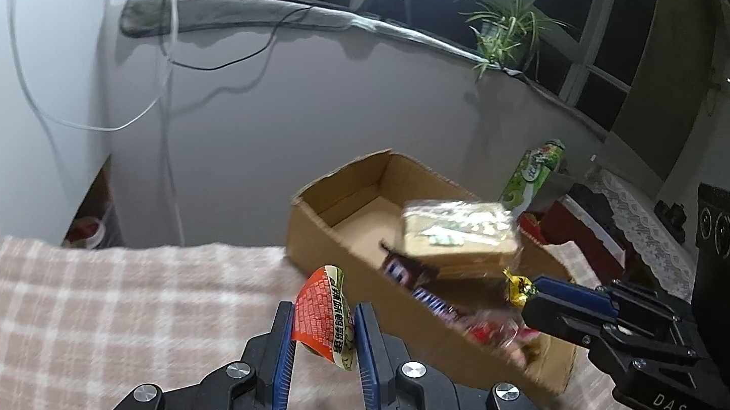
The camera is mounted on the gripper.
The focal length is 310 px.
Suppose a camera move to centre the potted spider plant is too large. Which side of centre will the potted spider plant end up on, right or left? Left
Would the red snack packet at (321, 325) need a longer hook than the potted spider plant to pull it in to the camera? No
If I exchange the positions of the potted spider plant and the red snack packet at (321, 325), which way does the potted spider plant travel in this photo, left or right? Left
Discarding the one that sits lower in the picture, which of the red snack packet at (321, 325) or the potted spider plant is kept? The potted spider plant
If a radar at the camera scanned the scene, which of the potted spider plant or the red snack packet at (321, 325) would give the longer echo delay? The potted spider plant
